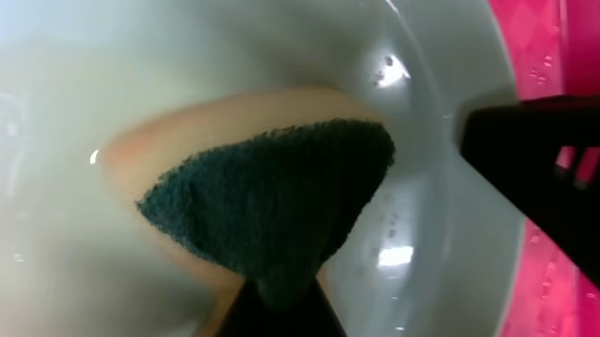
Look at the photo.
From this vantage point, how far off is pixel x=182, y=84? Use cm. Don't use digits.
nine centimetres
Of the two, pixel x=284, y=260 and pixel x=426, y=165, which one is farther back?
pixel x=426, y=165
Please give distance of pixel x=248, y=238 from pixel x=130, y=234. Use cm. Don't use digits.
three centimetres
Any idea how far pixel x=284, y=260 is from pixel x=426, y=165? Use cm. Don't use digits.
six centimetres
Range to pixel x=130, y=234? Use cm. Don't use digits.
nine centimetres
Could you figure out which of pixel x=202, y=294 and pixel x=248, y=238 is farther away?
pixel x=202, y=294
Pixel x=250, y=29 — depth? Use cm. Don't use digits.
ten centimetres
